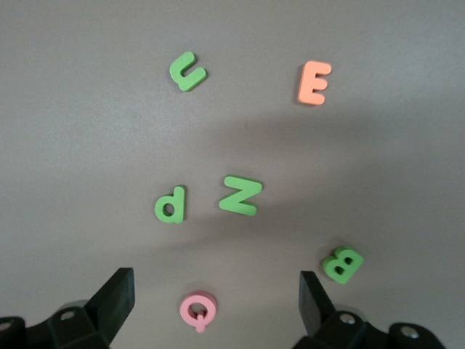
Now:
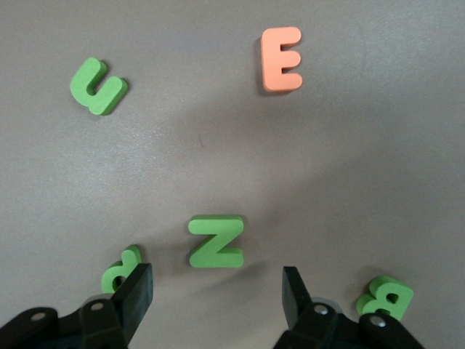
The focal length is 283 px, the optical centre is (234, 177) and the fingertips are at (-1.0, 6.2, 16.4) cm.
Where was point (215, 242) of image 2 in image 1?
[240, 195]
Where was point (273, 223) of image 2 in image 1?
[281, 192]
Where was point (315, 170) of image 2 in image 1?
[318, 162]
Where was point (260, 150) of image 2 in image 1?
[284, 141]
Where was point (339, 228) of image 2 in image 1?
[324, 206]
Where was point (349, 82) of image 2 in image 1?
[355, 108]
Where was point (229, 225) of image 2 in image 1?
[252, 185]
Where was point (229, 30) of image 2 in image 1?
[284, 54]
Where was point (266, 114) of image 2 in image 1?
[294, 117]
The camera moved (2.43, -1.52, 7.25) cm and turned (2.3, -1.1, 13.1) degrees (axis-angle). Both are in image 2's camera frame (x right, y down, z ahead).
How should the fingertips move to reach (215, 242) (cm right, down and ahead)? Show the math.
In image 1: (240, 195)
Lens distortion: small
With the camera's turn undone = (240, 195) rotated by (-2.3, 1.1, -13.1) degrees = (251, 204)
Shift in y = 204 - 242 = -38 px
Pixels from centre = 204 - 177 = 27 px
Depth = (focal length * move down - pixels from centre * move ahead) / shift = (283 * (-1.52) - 27 * 7.25) / (-38) = (-430.16 - 195.75) / (-38) = -625.91 / (-38) = 16.5 cm
Right of the camera = (x - centre x) * depth / focal length = (215 - 234) * 16.5 / 283 = -1.1 cm
Down from the camera = (y - centre y) * depth / focal length = (242 - 177) * 16.5 / 283 = 3.8 cm
Offset = (right, down, depth) - fingertips = (-1.1, 3.8, 16.5) - (-1.0, 6.2, 16.4) = (-0.1, -2.4, 0.1) cm
If I closed now, would that point be between the fingertips? no
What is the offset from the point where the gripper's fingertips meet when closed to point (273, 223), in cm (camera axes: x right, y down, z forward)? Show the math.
In image 1: (281, 192)
Lens distortion: small
With the camera's turn undone = (281, 192) rotated by (-2.3, 1.1, -13.1) degrees = (290, 192)
Shift in y = 192 - 223 = -31 px
Pixels from centre = 192 - 177 = 15 px
Depth = (focal length * move down - pixels from centre * move ahead) / shift = (283 * (-1.52) - 15 * 7.25) / (-31) = (-430.16 - 108.75) / (-31) = -538.91 / (-31) = 17.4 cm
Right of the camera = (x - centre x) * depth / focal length = (273 - 234) * 17.4 / 283 = 2.4 cm
Down from the camera = (y - centre y) * depth / focal length = (223 - 177) * 17.4 / 283 = 2.8 cm
Offset = (right, down, depth) - fingertips = (2.4, 2.8, 17.4) - (-1.0, 6.2, 16.4) = (3.4, -3.4, 1.0) cm
If I closed now, would that point be between the fingertips? no
